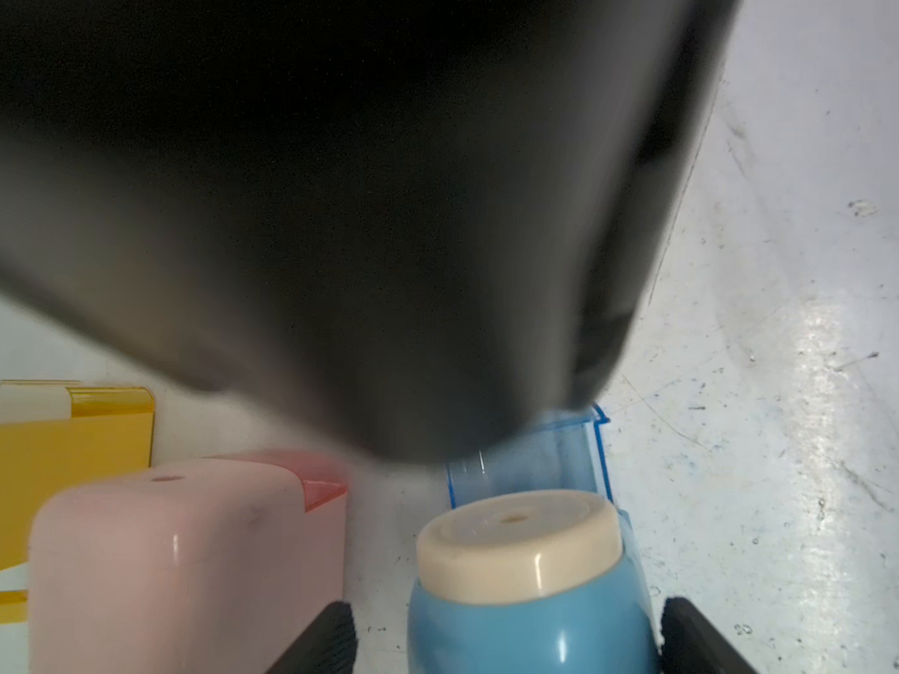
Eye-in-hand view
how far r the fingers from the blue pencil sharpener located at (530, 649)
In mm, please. Close to 30 millimeters.
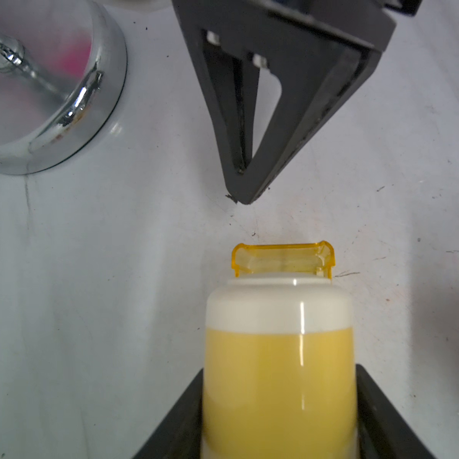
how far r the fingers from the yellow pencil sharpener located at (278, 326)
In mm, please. Close to 38 millimeters.
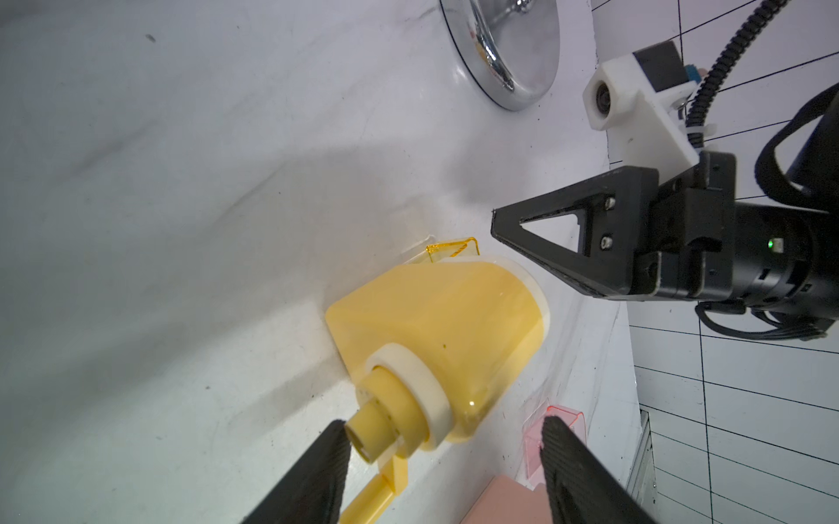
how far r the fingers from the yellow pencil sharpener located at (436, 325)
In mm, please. Close to 31 millimeters.
